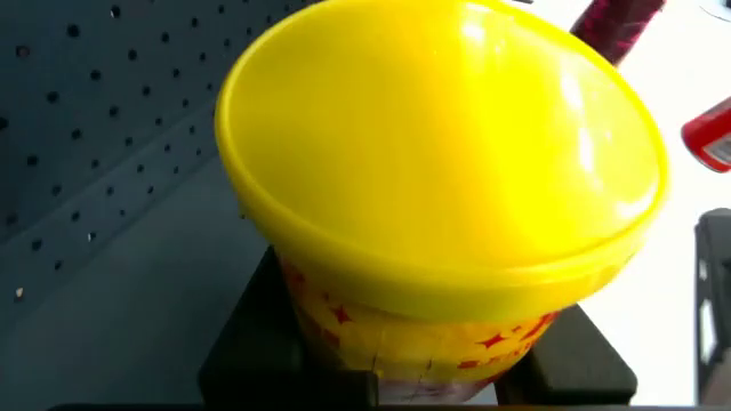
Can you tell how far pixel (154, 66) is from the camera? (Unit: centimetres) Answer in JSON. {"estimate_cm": 23}
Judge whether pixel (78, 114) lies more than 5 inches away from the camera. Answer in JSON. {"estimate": true}
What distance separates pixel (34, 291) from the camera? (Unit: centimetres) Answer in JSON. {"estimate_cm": 23}
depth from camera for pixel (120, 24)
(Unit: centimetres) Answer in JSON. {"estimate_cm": 20}
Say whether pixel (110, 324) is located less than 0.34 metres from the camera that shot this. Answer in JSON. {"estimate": true}
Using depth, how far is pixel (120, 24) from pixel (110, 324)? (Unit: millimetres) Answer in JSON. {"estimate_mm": 175}
